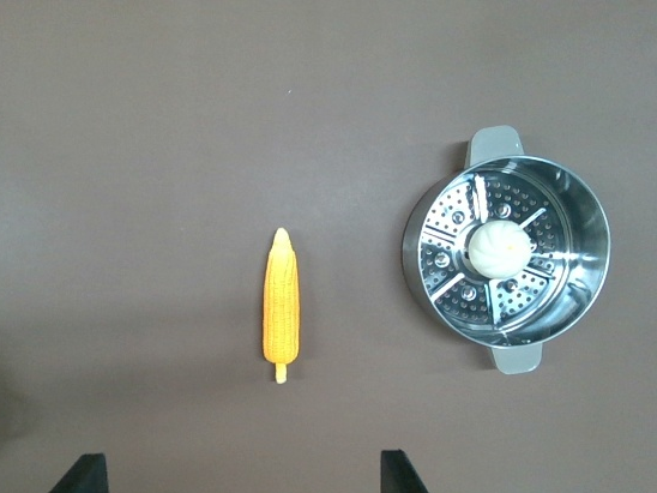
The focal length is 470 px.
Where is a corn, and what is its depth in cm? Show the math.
Pixel: (279, 290)
Endpoints: (281, 228), (281, 383)
Size in the image = 383 - 228 = 155 px
Actual size ≈ 21.4 cm
Distance = focal length * actual size / size in the image = 470 * 21.4 / 155 = 64.9 cm
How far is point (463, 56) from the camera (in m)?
0.616
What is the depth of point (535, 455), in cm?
67.3
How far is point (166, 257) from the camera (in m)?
0.654
